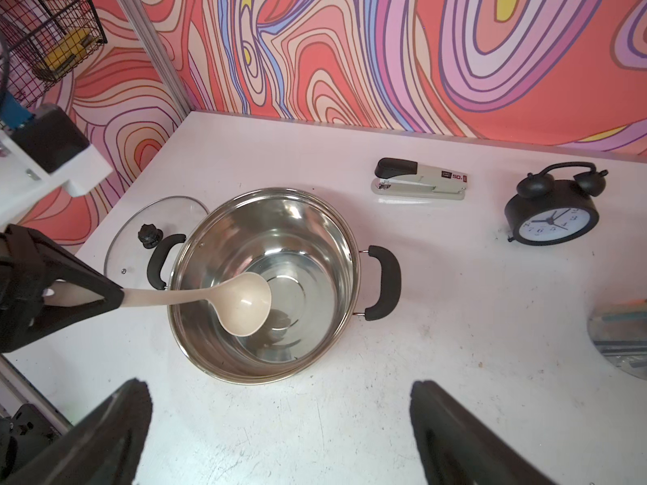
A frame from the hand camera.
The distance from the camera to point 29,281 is 14cm.
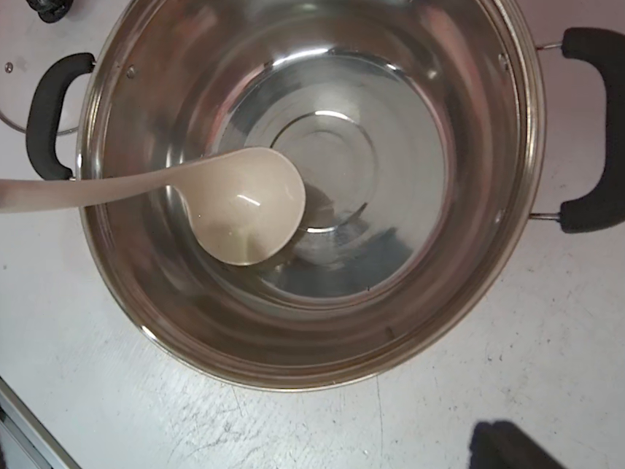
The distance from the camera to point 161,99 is 35cm.
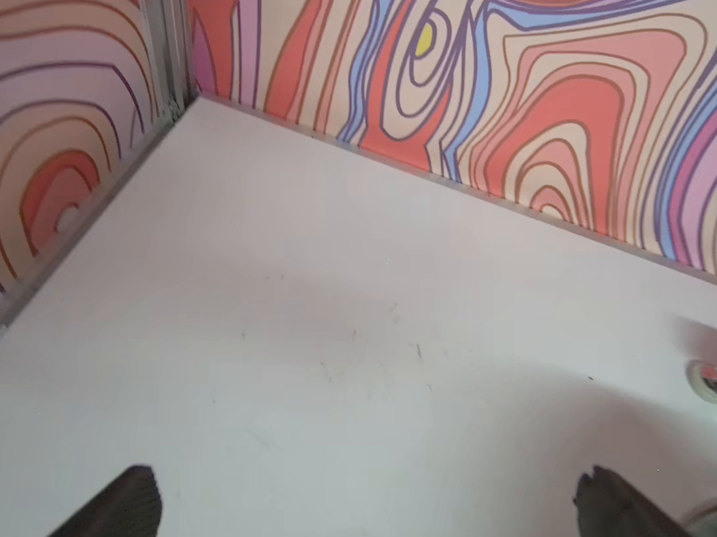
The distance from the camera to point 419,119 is 49cm.
